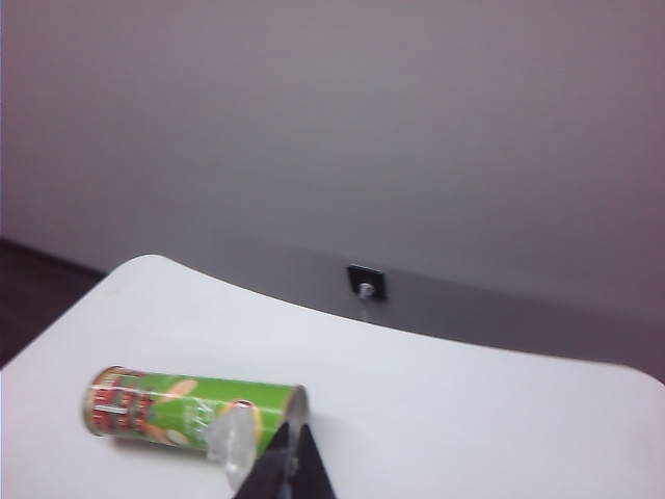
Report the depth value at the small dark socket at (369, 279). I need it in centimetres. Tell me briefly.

Roughly 103.5 cm.

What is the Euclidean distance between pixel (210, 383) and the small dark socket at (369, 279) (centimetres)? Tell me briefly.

~62.5 cm

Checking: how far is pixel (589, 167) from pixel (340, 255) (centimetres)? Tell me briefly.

Looks like 52.2 cm.

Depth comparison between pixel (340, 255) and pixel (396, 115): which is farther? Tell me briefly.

Pixel (340, 255) lies farther out.

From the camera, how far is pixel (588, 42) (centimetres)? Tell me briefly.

Around 59.0 cm.

